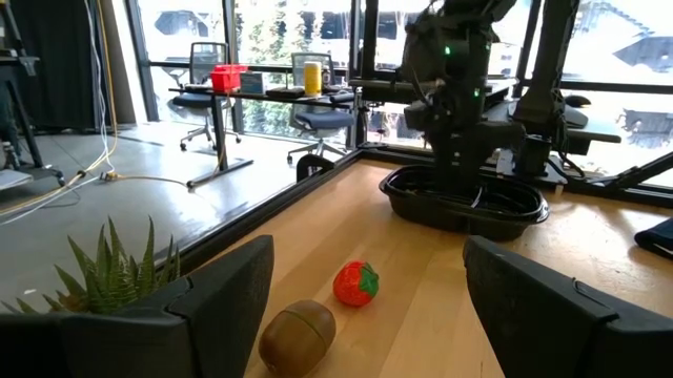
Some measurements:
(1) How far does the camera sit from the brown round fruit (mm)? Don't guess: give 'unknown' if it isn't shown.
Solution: About 254 mm.
